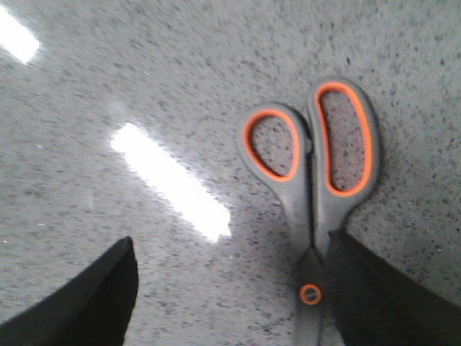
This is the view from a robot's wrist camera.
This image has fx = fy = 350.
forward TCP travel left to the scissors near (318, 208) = 7.4 centimetres
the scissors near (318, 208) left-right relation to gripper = right
